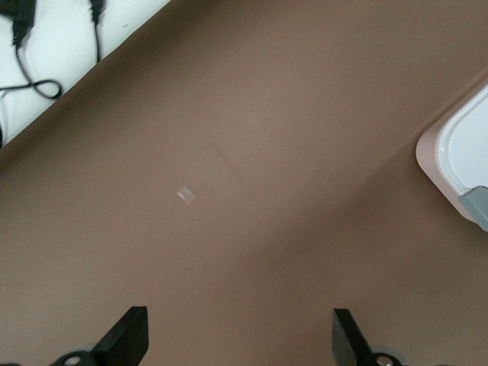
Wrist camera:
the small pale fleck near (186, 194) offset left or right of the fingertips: Left 129 mm
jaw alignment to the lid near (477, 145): Right 289 mm, then up 109 mm
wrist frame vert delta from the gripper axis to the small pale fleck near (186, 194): Up 31 mm
